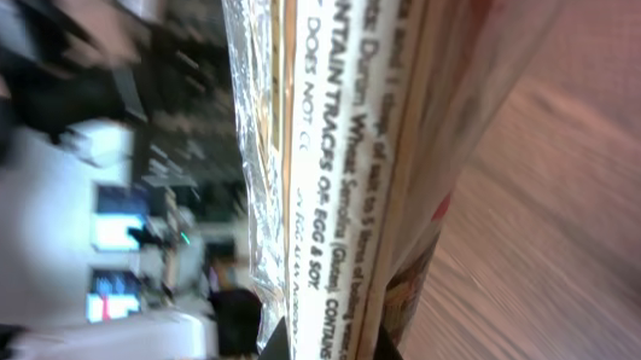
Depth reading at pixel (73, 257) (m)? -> 2.989m
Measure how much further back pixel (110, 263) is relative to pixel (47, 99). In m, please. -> 2.568m
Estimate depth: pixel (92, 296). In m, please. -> 2.941m
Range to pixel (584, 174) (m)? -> 0.256m
